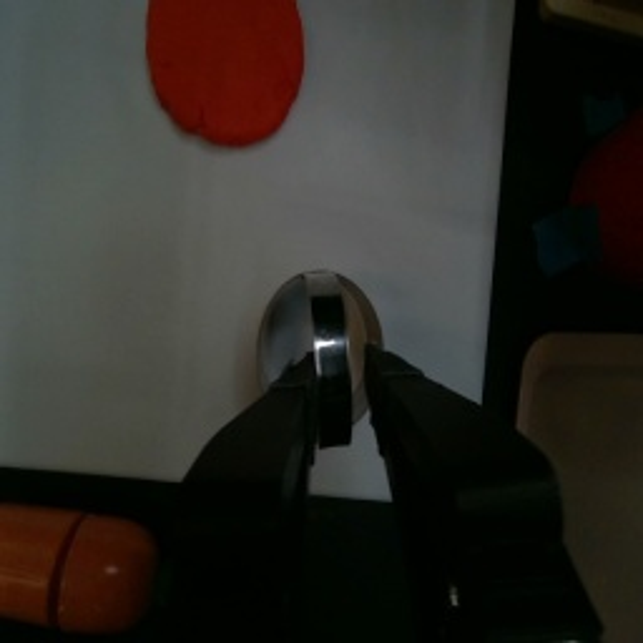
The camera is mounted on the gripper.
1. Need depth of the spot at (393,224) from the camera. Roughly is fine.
8 in
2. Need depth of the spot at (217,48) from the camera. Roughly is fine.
7 in
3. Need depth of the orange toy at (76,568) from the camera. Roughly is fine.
6 in
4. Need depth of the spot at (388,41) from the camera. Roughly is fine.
8 in
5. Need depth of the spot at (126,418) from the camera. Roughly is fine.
7 in
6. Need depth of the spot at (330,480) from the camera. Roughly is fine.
8 in
